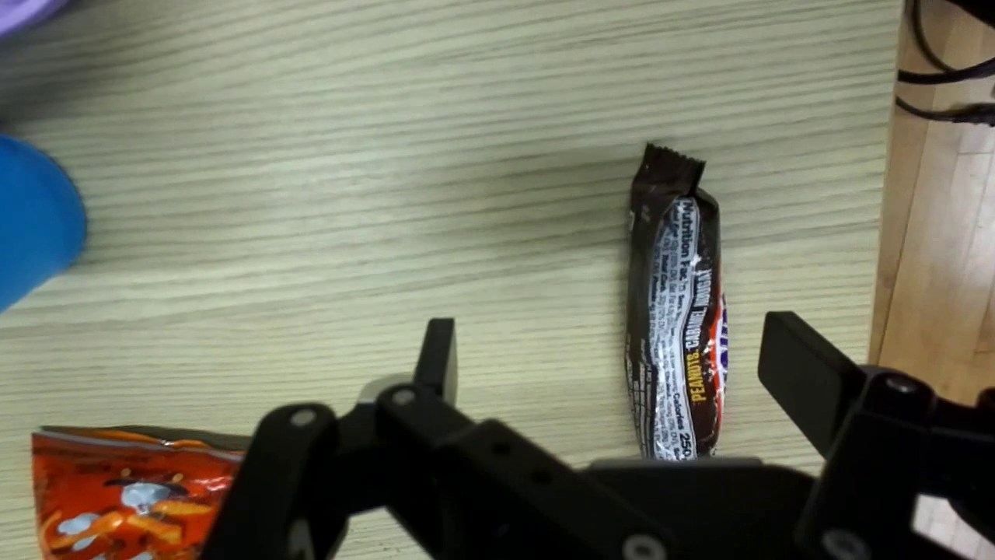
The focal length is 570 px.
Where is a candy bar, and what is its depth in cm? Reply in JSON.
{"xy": [676, 311], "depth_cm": 20.4}
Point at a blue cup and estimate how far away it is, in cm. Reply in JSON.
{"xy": [35, 222], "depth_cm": 18.3}
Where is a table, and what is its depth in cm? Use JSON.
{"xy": [311, 195], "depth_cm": 21.4}
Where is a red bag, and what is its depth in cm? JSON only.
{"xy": [133, 498], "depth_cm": 22.1}
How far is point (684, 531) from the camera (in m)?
0.083
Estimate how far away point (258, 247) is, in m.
0.221
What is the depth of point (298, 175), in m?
0.212
